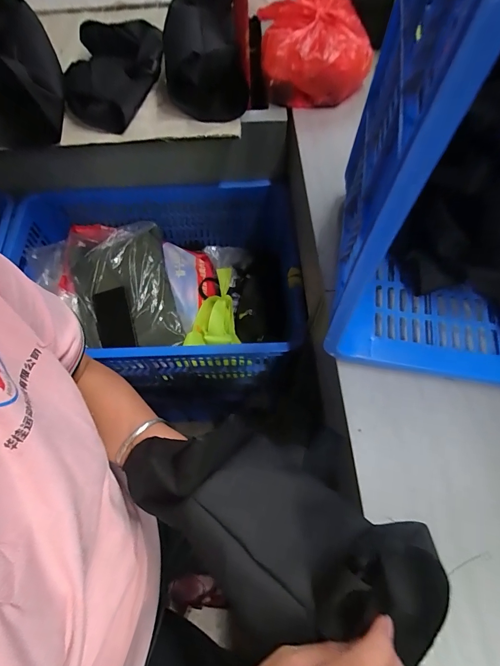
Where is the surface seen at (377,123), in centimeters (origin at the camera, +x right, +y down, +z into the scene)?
(14.5, -24.1, 42.0)

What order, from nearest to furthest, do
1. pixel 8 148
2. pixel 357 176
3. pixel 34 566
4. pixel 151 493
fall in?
pixel 34 566 < pixel 151 493 < pixel 357 176 < pixel 8 148

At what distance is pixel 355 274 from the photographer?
0.341m

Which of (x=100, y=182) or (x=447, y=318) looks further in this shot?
(x=100, y=182)

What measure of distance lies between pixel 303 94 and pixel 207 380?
59.7cm

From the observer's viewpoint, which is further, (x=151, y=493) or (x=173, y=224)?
(x=173, y=224)

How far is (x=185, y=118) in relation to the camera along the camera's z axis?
0.643 m

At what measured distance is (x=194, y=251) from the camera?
92.6cm

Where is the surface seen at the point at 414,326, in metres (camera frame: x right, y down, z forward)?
(0.215, -0.008, 0.477)

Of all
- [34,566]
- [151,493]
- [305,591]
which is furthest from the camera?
[151,493]

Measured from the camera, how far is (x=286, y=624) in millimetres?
268

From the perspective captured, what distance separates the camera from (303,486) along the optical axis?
0.991 ft

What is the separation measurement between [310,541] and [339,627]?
5.9cm

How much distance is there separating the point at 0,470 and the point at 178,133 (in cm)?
61.5

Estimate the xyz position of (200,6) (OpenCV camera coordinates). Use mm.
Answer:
(-86, -561, 618)

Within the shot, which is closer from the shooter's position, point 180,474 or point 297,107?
point 180,474

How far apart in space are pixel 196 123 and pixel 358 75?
306 mm

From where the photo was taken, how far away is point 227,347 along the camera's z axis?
0.625m

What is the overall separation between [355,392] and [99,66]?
73.0 centimetres

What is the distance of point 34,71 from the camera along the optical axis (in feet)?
1.857

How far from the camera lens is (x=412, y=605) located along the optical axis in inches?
11.16

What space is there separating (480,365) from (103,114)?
0.726 m

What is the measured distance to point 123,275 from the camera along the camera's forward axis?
782 millimetres
